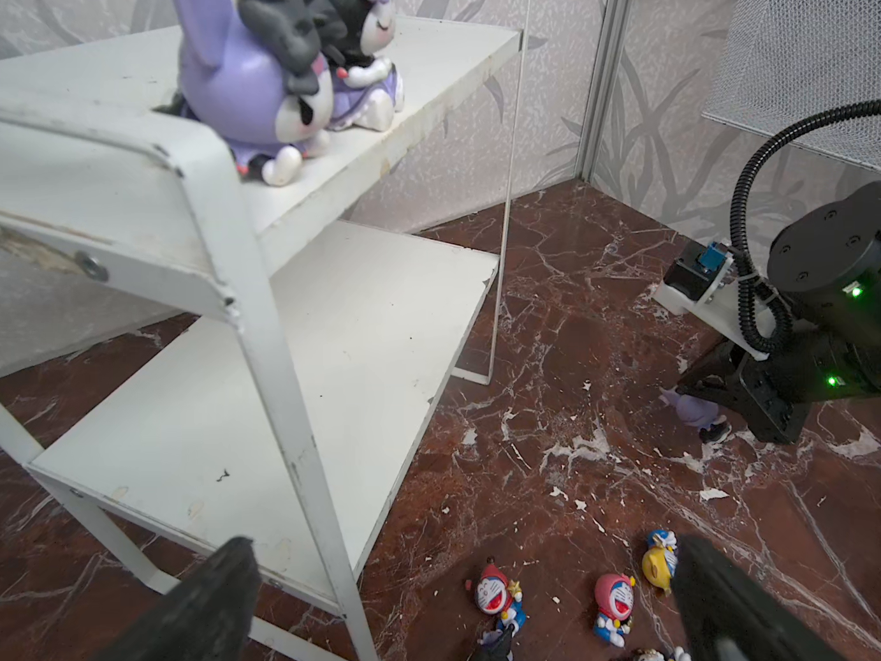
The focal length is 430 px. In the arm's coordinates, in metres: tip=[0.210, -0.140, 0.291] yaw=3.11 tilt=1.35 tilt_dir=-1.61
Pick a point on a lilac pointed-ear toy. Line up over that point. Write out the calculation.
Lilac pointed-ear toy: pixel (252, 66)
Going straight down, the gripper lands: below the image
Gap right in the image ≈ -0.049 m
Gap up in the image ≈ 0.064 m
Image right, in the arm's axes = (cos(yaw), sin(yaw)) = (cos(3.11), sin(3.11)) = (-1.000, 0.032)
Image up, in the arm's axes = (-sin(yaw), cos(yaw)) = (-0.032, -1.000)
Move = gap right · image right + gap up · image up = -0.049 · (-1.000, 0.032) + 0.064 · (-0.032, -1.000) = (0.047, -0.066) m
Target = tip + move = (0.210, -0.140) + (0.047, -0.066) = (0.257, -0.206) m
Distance to move = √(0.047² + (-0.066)²) = 0.081 m
Already lined up (within 0.02 m)? 0.081 ≥ 0.02, so no
